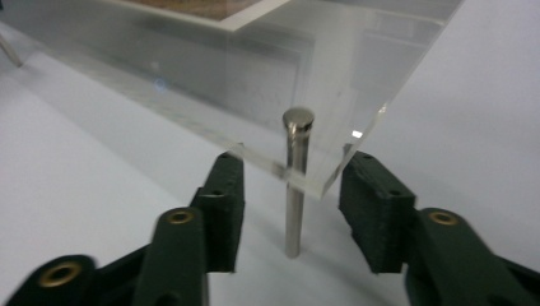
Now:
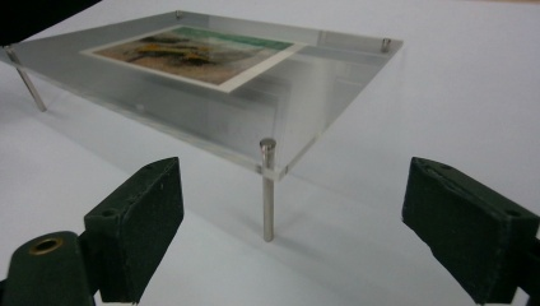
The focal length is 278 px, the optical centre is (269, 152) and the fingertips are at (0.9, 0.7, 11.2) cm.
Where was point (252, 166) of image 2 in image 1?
[269, 165]
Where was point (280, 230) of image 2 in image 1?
[308, 244]
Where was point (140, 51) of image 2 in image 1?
out of view
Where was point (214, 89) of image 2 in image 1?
[214, 27]
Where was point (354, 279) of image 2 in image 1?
out of view
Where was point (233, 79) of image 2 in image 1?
[242, 13]
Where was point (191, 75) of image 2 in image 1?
[183, 9]
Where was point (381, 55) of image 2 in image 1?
out of view
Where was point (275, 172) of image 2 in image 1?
[308, 180]
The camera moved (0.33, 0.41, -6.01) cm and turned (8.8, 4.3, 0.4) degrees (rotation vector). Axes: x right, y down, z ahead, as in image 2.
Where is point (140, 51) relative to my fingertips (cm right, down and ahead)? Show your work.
In image 1: out of view, so can't triangulate
Depth: about 25.7 cm
Right of the camera = (x - centre x) * depth / focal length = (140 - 269) * 25.7 / 278 = -11.9 cm
Down from the camera = (y - centre y) * depth / focal length = (51 - 152) * 25.7 / 278 = -9.3 cm
Offset = (right, down, depth) - fingertips = (-11.9, -9.3, 25.7) - (0.9, 0.7, 11.2) = (-12.8, -10.0, 14.5) cm
Is that point where the fingertips would close? no
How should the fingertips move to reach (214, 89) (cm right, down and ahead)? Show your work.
In image 1: (214, 27)
Lens distortion: small
Corrected for the turn = (214, 27) rotated by (-8.8, -4.3, -0.4) degrees = (195, 74)
Disparity in x = 195 - 214 = -19 px
Pixels from centre = 195 - 269 = -74 px
Depth = (focal length * move right - pixels from centre * move ahead) / disparity = (278 * 0.33 - (-74) * (-6.01)) / (-19) = (91.74 - 444.74) / (-19) = -353 / (-19) = 18.6 cm
Right of the camera = (x - centre x) * depth / focal length = (214 - 269) * 18.6 / 278 = -3.7 cm
Down from the camera = (y - centre y) * depth / focal length = (89 - 152) * 18.6 / 278 = -4.2 cm
Offset = (right, down, depth) - fingertips = (-3.7, -4.2, 18.6) - (0.9, 0.7, 11.2) = (-4.6, -4.9, 7.4) cm
Is that point where the fingertips would close? no
